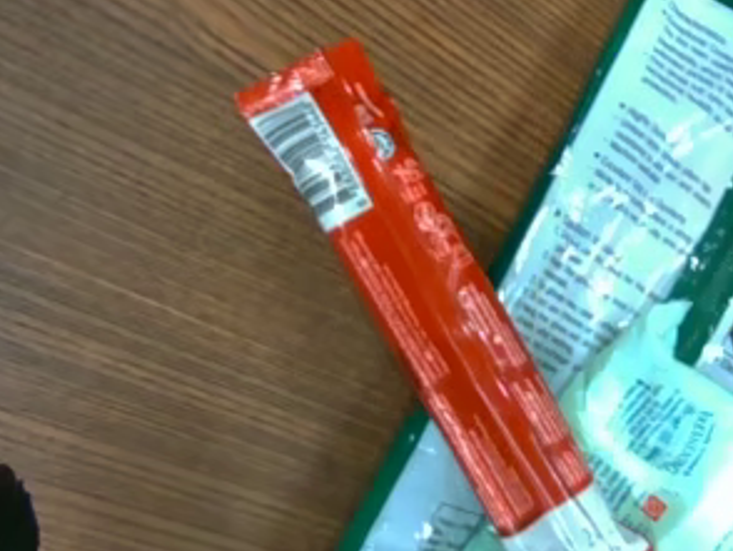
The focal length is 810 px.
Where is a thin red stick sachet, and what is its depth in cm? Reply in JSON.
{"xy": [317, 110], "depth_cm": 19.0}
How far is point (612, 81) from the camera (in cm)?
21.6
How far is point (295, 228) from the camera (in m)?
0.198
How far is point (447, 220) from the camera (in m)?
0.194
